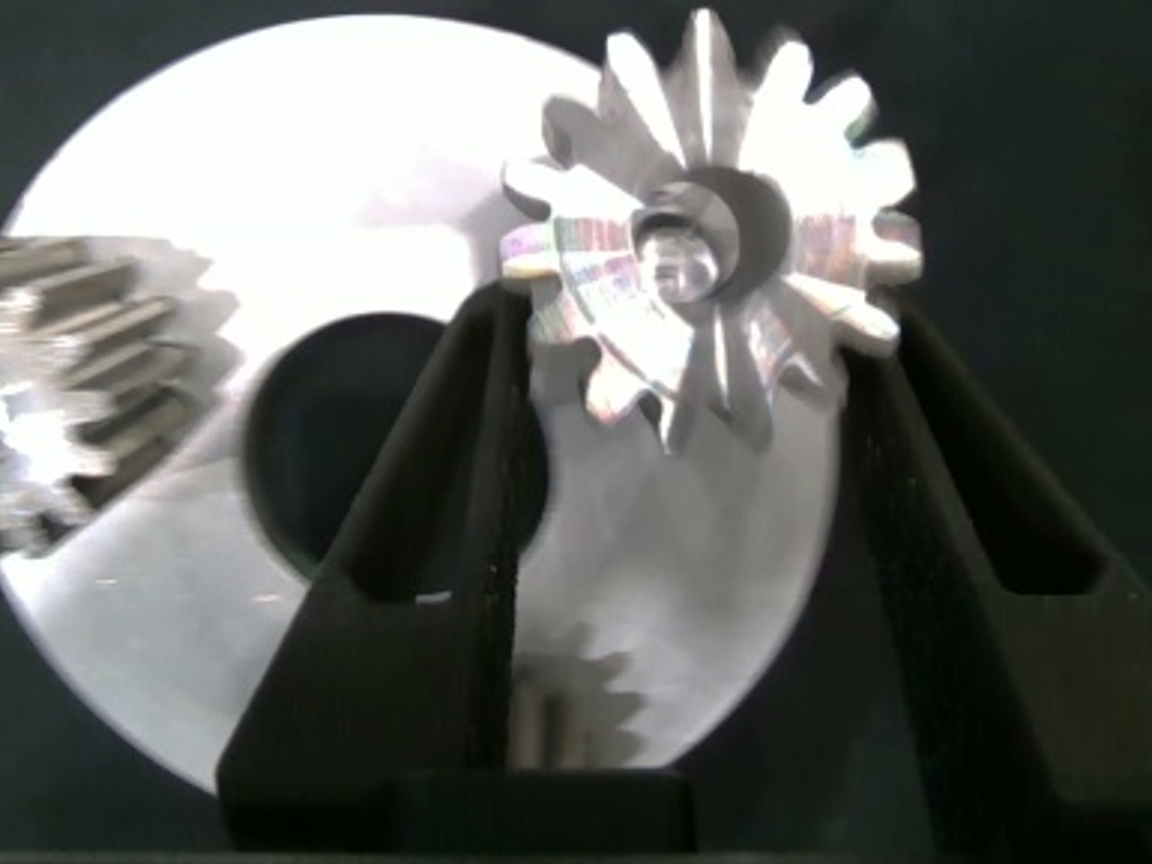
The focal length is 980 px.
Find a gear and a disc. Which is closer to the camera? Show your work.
Gear: pixel (704, 255), depth: about 9.8 cm
Disc: pixel (285, 171), depth: about 14.7 cm
Comparison: 9.8 < 14.7
Answer: gear
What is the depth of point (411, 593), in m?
0.087
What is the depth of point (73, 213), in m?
0.150
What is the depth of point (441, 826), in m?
0.061
